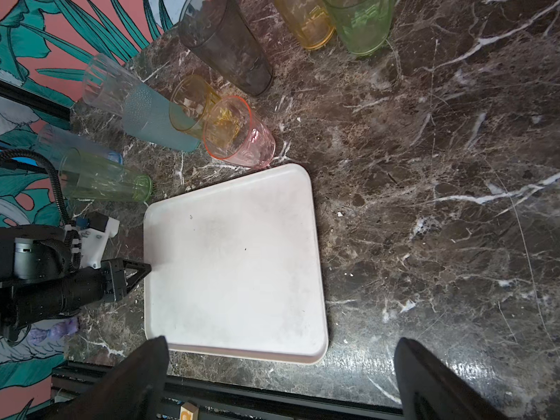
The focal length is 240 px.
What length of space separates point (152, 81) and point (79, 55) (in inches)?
8.88

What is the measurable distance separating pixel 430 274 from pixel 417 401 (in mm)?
238

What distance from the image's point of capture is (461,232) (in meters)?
0.271

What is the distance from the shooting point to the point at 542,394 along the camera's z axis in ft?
0.743

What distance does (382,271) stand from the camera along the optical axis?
0.303 m

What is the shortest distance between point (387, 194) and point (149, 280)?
0.483 meters

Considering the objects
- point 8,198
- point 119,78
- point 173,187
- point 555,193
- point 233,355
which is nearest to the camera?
point 555,193

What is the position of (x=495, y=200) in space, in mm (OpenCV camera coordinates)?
(236, -9, 260)

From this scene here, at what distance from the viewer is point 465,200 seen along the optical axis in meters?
0.272

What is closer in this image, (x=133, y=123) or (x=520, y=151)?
(x=520, y=151)

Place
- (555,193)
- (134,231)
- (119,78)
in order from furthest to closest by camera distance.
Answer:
(134,231) > (119,78) > (555,193)

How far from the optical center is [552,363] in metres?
0.226

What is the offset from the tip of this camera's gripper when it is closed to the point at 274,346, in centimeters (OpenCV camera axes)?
(-0.8, 14.1, 25.9)

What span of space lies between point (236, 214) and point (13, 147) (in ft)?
2.411

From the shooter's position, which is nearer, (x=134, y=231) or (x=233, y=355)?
(x=233, y=355)

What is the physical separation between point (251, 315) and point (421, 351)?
1.080 ft

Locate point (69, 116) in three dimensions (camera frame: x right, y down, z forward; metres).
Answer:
(-0.690, -0.285, 0.774)

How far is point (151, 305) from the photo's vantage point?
1.587ft

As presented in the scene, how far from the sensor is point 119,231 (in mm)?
569

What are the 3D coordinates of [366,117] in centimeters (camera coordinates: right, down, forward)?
(12.1, -12.0, 33.4)

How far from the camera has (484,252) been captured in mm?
259

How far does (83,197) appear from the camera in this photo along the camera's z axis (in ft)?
1.397

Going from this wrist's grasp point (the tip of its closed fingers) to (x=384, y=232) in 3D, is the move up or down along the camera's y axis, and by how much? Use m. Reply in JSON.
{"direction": "up", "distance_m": 0.025}

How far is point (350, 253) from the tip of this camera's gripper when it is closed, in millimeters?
248

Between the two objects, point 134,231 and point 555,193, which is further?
point 134,231

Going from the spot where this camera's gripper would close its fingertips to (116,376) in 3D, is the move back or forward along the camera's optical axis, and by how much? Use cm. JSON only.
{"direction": "back", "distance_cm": 2.4}

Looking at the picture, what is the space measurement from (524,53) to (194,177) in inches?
19.65
